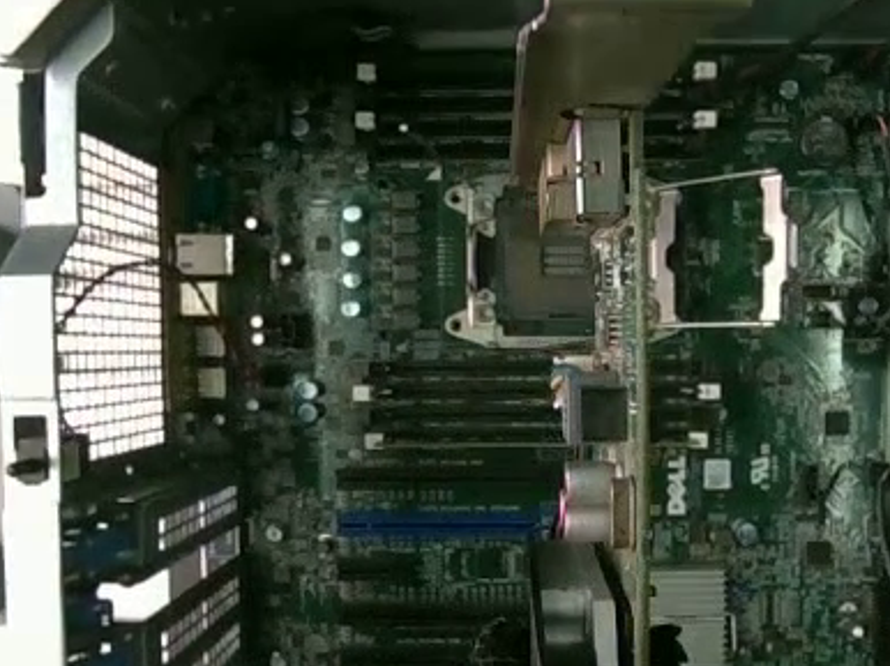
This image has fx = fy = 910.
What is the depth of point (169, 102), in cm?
33.8
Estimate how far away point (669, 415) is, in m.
0.405
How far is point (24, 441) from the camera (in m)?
0.260
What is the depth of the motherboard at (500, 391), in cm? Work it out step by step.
Actual size: about 30.4 cm
Endpoints: (197, 395), (881, 386)
Size in the image = sqrt((881 - 197)^2 + (395 - 386)^2) = 684 px
Depth = focal length * actual size / size in the image = 910 * 30.4 / 684 = 40.4 cm
